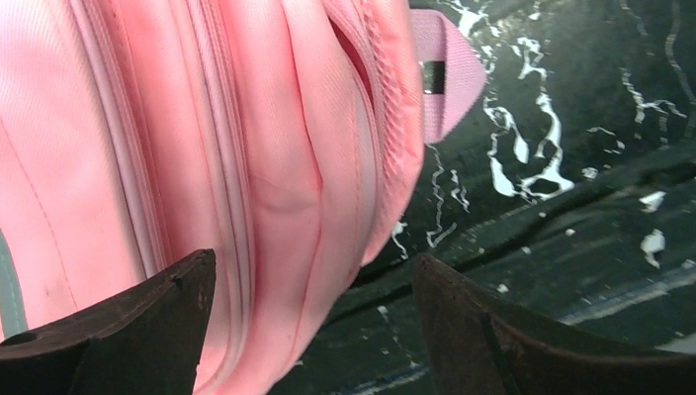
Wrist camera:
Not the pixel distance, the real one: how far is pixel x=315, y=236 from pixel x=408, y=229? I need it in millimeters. Estimated: 106 millimeters.
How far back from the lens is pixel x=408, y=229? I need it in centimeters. 25.3 centimeters or so.
